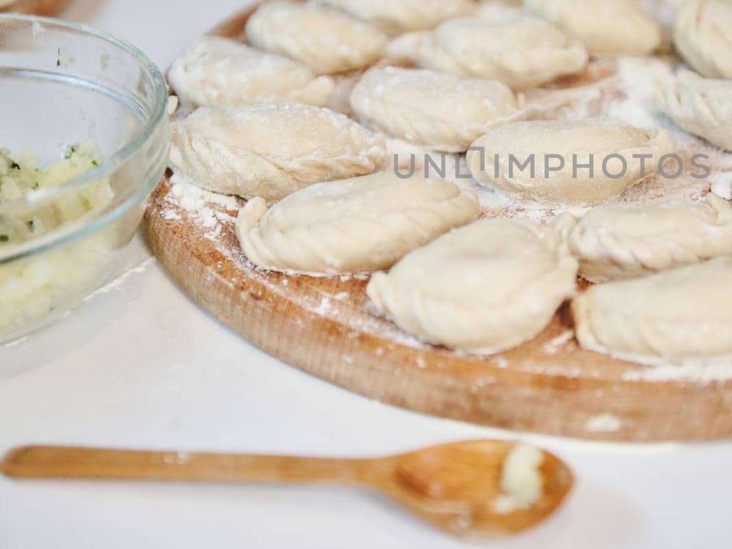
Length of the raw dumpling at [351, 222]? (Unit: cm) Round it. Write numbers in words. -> eight centimetres
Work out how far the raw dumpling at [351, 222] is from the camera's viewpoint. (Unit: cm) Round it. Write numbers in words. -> forty-nine centimetres
